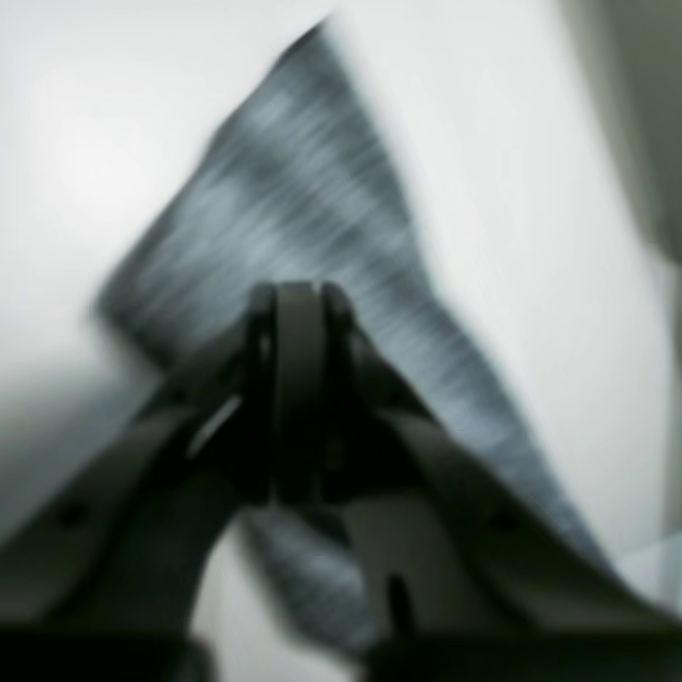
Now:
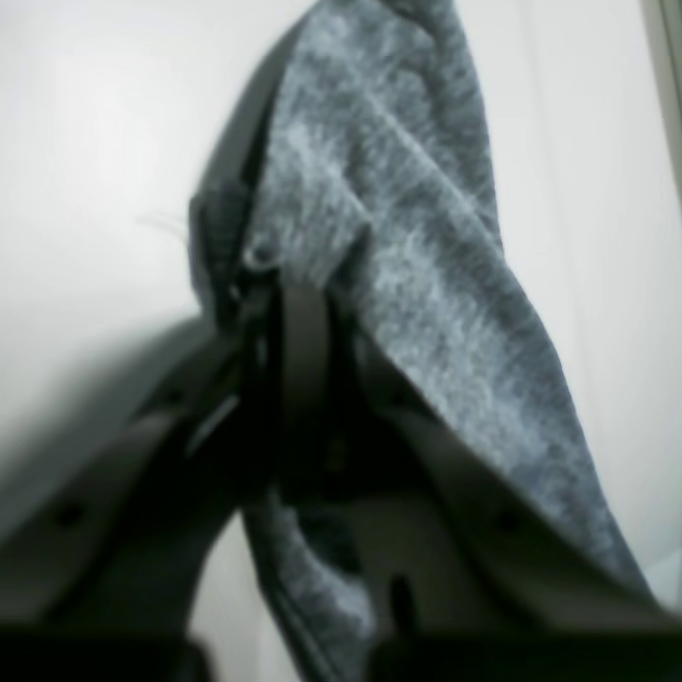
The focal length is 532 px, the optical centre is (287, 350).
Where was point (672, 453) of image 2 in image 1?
[642, 452]
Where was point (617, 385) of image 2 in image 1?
[575, 388]
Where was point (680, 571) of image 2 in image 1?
[660, 564]
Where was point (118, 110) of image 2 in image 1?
[113, 184]
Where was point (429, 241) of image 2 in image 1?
[371, 269]
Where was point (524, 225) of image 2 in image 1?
[469, 249]
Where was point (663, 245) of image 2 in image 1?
[616, 258]
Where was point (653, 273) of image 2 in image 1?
[606, 284]
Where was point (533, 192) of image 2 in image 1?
[476, 220]
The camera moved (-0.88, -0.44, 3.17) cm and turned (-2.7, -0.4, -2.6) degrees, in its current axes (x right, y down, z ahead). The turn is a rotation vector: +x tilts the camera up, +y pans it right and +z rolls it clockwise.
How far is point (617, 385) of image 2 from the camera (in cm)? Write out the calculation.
Same point in image 1: (575, 388)
Lens distortion: small
Corrected for the turn = (575, 388) rotated by (2.7, 0.4, 2.6) degrees = (578, 376)
Parallax in x = 578 − 617 = -39 px
Pixels from centre = 578 − 287 = 291 px
Depth = (focal length × move right − pixels from centre × move ahead) ÷ parallax = (532 × (-0.88) − 291 × 3.17) ÷ (-39) = (-468.16 − 922.47) ÷ (-39) = -1390.63 ÷ (-39) = 35.7 cm
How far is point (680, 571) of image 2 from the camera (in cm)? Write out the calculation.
Same point in image 1: (660, 564)
Lens distortion: small
Corrected for the turn = (660, 564) rotated by (2.7, 0.4, 2.6) degrees = (649, 553)
Parallax in x = 649 − 680 = -31 px
Pixels from centre = 649 − 287 = 362 px
Depth = (focal length × move right − pixels from centre × move ahead) ÷ parallax = (532 × (-0.88) − 362 × 3.17) ÷ (-31) = (-468.16 − 1147.54) ÷ (-31) = -1615.7 ÷ (-31) = 52.1 cm
